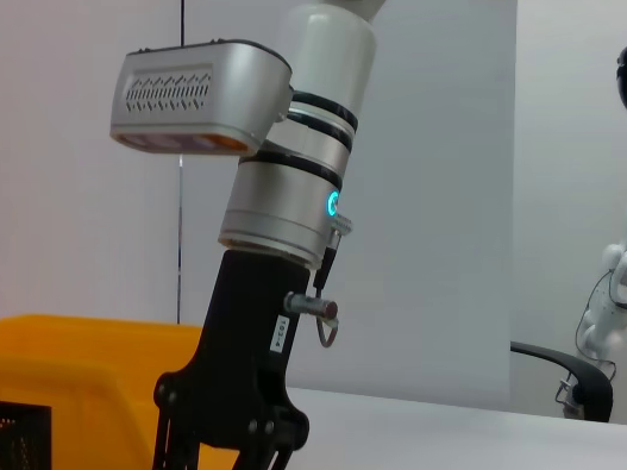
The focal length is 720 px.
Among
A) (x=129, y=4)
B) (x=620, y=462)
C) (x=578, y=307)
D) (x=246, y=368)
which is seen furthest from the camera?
(x=578, y=307)

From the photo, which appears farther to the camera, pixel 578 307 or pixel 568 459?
pixel 578 307

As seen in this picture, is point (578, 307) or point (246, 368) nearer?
point (246, 368)

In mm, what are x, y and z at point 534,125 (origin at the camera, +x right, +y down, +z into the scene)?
(729, -362, 2412)

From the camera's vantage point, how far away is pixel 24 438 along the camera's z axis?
0.345 meters

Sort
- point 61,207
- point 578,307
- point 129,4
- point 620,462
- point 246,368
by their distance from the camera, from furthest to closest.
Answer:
point 578,307 → point 129,4 → point 61,207 → point 620,462 → point 246,368

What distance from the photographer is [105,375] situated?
409 millimetres

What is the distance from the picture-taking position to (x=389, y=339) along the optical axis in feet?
2.759

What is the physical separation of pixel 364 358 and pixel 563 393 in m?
1.537

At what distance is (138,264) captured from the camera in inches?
32.82

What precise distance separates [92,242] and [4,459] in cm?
43.8

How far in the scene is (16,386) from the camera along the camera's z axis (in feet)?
1.425

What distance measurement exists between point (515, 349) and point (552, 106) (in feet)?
4.006

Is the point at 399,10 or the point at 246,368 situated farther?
the point at 399,10

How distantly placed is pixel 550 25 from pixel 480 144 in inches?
70.16

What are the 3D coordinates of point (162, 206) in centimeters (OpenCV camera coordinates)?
(-18.4, -3.5, 87.7)

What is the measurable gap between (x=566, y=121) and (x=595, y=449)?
1908mm

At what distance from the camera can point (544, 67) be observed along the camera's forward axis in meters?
2.399

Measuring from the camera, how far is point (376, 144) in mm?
841

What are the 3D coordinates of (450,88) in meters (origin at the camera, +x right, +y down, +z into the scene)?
(0.154, -0.165, 0.817)

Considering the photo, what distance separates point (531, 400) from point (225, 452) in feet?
6.643

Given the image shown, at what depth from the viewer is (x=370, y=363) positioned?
33.37 inches

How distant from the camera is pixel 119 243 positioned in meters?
0.797
